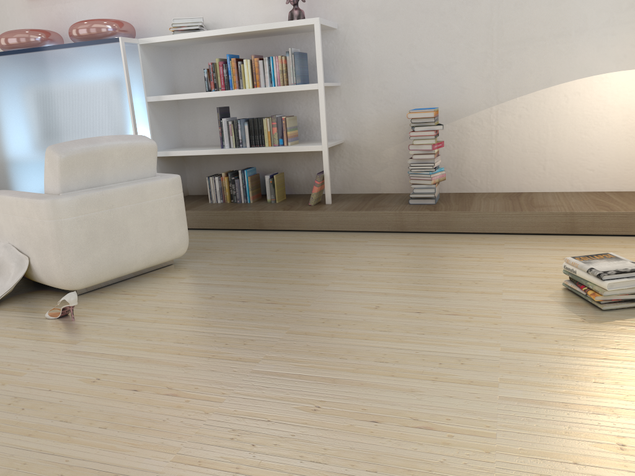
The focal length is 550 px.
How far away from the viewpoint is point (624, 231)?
351cm

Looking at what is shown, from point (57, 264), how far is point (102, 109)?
206cm

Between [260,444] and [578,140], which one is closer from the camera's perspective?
[260,444]

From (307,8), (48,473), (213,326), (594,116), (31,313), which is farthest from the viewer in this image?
(307,8)

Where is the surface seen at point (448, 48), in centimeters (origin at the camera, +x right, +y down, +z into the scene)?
(100, -145, 422)

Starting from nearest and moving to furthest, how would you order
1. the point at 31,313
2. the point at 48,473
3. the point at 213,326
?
the point at 48,473 < the point at 213,326 < the point at 31,313

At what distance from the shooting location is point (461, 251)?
3.43 m

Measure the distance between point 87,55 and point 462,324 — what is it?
12.3 feet

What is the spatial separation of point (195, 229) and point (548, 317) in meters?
2.98

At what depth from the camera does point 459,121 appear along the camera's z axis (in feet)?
14.2

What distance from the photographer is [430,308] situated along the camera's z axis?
2579mm

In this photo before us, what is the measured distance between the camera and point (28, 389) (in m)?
2.08

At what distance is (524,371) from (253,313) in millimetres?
1274

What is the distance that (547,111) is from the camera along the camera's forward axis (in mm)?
4110

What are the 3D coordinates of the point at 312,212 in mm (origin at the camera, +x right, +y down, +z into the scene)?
(-40, -190, 4167)

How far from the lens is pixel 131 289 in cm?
315

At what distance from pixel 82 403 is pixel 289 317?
0.97 m

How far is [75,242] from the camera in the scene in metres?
2.96

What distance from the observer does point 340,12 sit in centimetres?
441

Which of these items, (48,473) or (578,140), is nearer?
(48,473)

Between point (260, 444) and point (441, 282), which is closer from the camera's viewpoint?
point (260, 444)

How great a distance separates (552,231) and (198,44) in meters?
3.33

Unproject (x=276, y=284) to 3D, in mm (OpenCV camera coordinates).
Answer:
(-230, 261, 3064)
